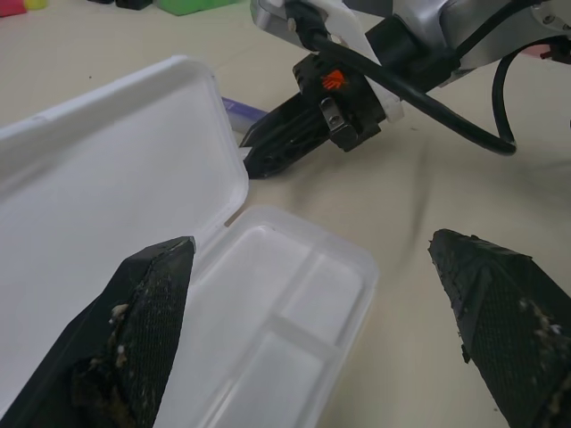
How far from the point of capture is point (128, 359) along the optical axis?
0.062 meters

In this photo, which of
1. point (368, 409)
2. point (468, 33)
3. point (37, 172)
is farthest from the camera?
point (468, 33)

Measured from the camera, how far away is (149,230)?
16.3 centimetres

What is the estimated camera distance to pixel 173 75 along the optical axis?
0.522ft

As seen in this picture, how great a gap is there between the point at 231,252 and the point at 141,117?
0.088 meters

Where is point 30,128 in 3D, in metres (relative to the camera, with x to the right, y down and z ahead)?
(-0.083, -0.028, 0.113)

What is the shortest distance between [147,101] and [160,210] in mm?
50

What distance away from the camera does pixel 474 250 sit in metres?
0.083

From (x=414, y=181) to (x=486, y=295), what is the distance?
0.658 feet

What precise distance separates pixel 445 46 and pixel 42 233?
0.699 ft

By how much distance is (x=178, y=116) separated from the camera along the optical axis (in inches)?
6.63

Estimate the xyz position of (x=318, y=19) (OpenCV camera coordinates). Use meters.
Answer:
(0.015, -0.092, 0.163)

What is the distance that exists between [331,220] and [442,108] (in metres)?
0.102

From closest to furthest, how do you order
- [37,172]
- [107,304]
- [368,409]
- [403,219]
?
1. [107,304]
2. [37,172]
3. [368,409]
4. [403,219]

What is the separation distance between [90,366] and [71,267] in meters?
0.096

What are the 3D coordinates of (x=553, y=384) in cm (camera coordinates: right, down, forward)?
(4.5, 2.9, 5.8)

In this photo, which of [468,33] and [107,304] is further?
[468,33]

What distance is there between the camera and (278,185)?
0.247 metres

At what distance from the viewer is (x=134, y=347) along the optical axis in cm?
6.4

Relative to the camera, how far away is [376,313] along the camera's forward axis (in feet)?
0.612

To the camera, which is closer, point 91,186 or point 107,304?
point 107,304

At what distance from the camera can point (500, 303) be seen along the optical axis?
71mm

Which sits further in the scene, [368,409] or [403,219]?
[403,219]
